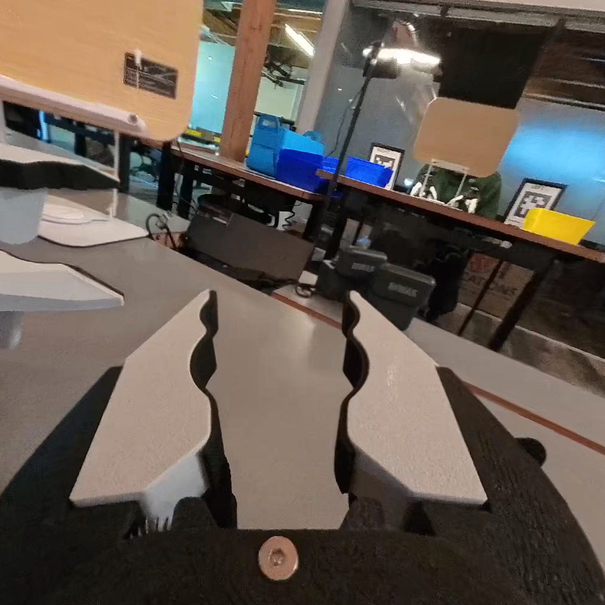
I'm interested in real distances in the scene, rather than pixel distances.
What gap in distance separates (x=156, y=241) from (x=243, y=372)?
1.323ft

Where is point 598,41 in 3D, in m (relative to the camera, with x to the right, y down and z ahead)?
(2.303, -2.030, 2.950)

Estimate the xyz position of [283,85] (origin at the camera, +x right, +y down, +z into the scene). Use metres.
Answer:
(-0.229, -2.500, 4.090)

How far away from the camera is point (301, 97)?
12.613 ft

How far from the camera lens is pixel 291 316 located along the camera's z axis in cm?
43.9

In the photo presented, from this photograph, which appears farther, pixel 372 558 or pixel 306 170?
pixel 306 170

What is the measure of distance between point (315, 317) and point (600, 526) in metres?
0.321

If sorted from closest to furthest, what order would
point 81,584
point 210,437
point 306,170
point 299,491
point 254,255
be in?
point 81,584
point 210,437
point 299,491
point 254,255
point 306,170

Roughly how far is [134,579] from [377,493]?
0.148ft

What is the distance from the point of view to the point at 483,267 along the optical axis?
350.8cm

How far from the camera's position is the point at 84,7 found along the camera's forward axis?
446mm

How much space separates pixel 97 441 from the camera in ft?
0.223

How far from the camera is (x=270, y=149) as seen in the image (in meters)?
2.114

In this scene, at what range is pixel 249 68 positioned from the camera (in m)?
2.670

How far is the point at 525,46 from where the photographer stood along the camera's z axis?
120.0 centimetres

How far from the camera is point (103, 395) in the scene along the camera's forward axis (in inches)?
3.13

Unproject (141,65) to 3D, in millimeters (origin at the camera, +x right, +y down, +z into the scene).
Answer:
(-226, -329, 482)

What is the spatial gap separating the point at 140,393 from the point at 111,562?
40 mm

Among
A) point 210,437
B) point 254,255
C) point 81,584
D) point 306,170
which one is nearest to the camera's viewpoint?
point 81,584

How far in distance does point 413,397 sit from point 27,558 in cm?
8.0

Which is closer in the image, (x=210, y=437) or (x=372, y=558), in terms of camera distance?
(x=372, y=558)

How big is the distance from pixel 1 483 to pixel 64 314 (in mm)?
176
